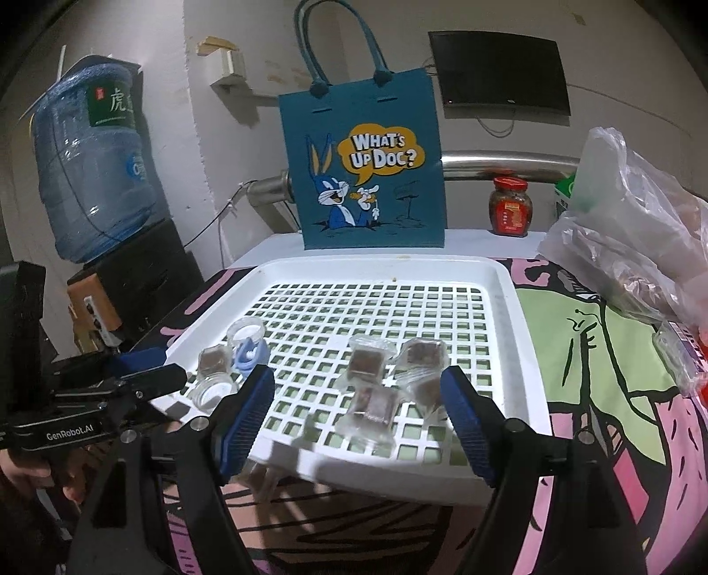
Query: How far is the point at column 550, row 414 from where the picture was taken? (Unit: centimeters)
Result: 14.6
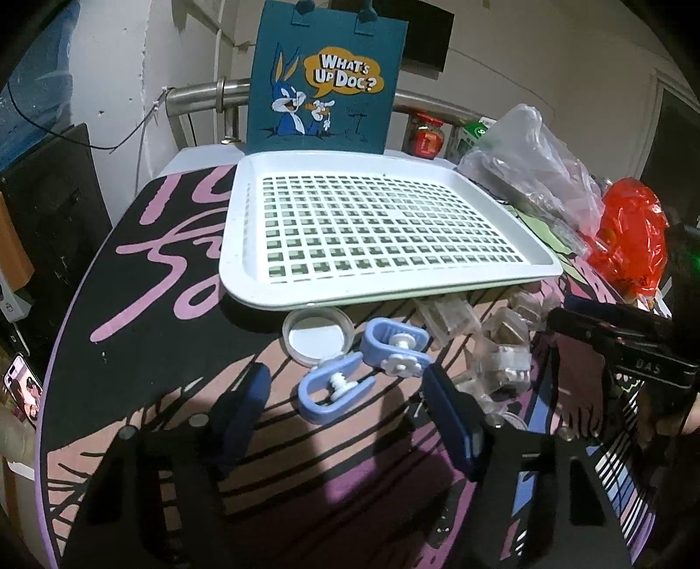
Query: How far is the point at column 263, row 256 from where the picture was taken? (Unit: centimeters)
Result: 19.2
